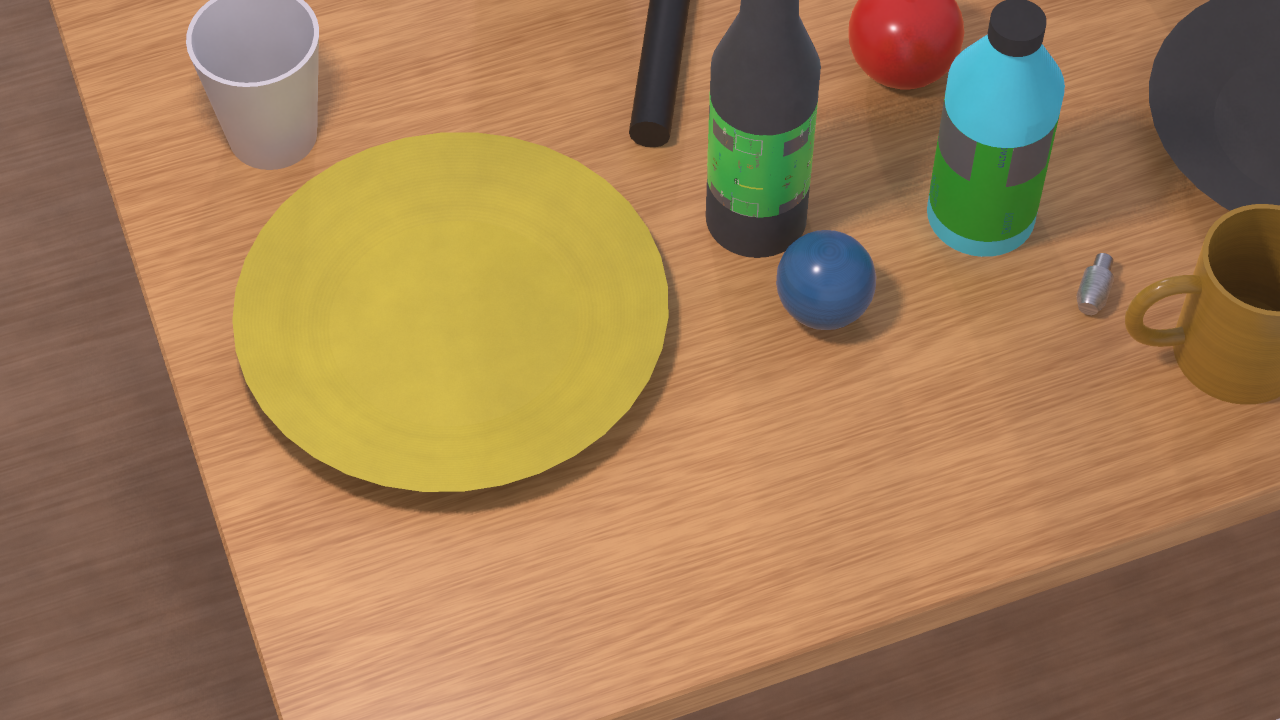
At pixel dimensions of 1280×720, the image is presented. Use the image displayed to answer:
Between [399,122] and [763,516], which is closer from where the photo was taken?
[763,516]

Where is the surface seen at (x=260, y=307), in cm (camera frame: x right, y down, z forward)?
(-21.6, -3.0, 139.2)

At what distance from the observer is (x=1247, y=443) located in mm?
1361

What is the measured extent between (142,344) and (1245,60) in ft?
3.657

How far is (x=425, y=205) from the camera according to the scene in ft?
4.734

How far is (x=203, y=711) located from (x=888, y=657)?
0.575 metres

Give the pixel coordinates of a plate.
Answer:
(450,312)

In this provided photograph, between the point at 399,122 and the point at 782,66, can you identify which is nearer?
the point at 782,66

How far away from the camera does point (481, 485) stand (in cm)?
132.2

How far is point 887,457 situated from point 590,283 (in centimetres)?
20.1

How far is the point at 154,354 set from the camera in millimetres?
2226

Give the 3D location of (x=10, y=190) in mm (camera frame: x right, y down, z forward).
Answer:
(-600, -162, 2329)

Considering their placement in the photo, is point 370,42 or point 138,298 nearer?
point 370,42

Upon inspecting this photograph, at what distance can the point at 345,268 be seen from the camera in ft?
4.664

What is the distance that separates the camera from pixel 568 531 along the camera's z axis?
1331 mm

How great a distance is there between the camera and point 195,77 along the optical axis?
1.506m

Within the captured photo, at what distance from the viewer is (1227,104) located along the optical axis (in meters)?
1.488

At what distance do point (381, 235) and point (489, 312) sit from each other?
0.278 ft

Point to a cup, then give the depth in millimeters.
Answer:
[259,53], 1461 millimeters
